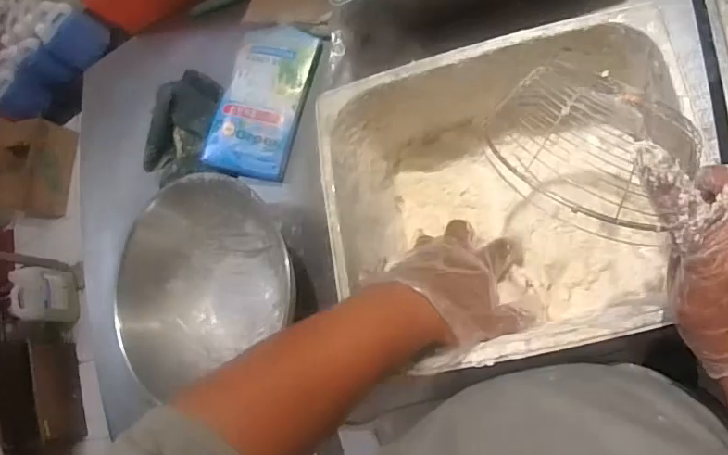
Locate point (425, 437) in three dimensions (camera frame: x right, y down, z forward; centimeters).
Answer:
(3.6, 14.0, 36.4)

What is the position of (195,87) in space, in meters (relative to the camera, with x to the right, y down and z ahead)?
(-0.235, -0.182, 0.735)

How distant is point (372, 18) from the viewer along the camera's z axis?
2.194 ft

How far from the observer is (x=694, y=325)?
329 millimetres

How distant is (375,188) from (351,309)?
7.67 inches

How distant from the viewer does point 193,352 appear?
0.696 metres

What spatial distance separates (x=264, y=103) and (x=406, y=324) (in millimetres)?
396

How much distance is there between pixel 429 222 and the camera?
0.605 m

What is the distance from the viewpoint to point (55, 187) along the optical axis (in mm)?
2057

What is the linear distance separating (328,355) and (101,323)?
61.9 cm

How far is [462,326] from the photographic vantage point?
427mm

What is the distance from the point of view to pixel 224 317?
0.709 meters

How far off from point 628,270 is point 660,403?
0.616 ft

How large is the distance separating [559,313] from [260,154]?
1.329 feet

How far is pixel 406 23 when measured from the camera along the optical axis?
2.164ft

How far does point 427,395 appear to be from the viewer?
63.5 centimetres

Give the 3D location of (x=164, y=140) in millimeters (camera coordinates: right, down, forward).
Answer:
(-283, -115, 758)

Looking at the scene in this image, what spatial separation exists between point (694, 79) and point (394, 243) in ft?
1.199
